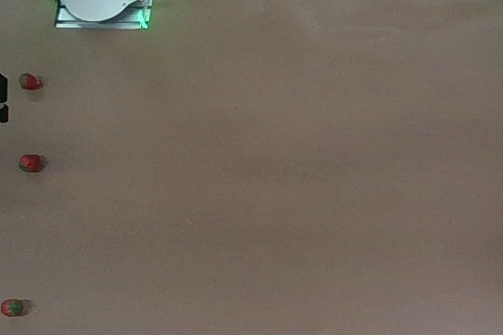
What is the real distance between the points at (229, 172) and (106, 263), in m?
0.280
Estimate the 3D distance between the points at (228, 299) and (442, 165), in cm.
47.4
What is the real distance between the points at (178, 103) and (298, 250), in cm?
39.5
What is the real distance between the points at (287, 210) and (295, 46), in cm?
35.5
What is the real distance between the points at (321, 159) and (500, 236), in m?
0.368
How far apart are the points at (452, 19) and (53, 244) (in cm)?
90.7
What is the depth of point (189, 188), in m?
1.137
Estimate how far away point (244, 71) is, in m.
1.221
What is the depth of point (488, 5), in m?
1.269
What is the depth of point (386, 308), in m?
1.064
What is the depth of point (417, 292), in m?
1.073
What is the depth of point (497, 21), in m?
1.257
